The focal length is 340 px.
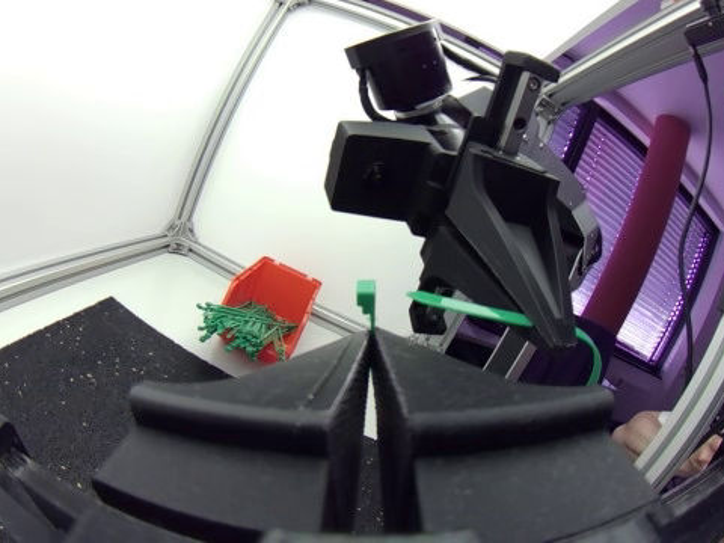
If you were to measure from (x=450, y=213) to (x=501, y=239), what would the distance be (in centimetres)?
3.3

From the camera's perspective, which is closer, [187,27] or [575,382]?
[187,27]

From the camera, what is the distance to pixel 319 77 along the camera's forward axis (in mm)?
741

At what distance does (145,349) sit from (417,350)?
0.496 meters

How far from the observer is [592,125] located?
2.093 metres

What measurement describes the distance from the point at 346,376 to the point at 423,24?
20.6cm

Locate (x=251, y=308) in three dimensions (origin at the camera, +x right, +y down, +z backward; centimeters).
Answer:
(-22.7, 7.8, -67.5)

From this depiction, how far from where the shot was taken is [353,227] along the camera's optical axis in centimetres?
82.4

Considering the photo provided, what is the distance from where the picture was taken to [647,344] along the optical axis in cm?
258.1

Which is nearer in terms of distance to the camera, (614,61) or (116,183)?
(614,61)

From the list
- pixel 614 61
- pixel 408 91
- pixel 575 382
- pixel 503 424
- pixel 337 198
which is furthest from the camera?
pixel 575 382

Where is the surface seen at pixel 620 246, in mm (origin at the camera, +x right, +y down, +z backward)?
(1884, -144, -1975)

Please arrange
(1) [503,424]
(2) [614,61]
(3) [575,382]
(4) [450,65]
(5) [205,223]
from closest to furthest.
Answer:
(1) [503,424] < (2) [614,61] < (4) [450,65] < (5) [205,223] < (3) [575,382]

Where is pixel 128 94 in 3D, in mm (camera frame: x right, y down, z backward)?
(-415, -301, -438)

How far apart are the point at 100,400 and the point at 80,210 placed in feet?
1.188

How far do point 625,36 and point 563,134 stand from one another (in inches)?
92.21

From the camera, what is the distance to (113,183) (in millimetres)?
520

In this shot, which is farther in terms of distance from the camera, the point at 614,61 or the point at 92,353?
the point at 614,61

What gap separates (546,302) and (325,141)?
76.8 centimetres

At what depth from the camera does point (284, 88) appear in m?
0.752

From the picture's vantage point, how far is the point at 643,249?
182.3 cm

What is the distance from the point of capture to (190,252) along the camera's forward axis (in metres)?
0.825

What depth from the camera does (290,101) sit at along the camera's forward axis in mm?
760
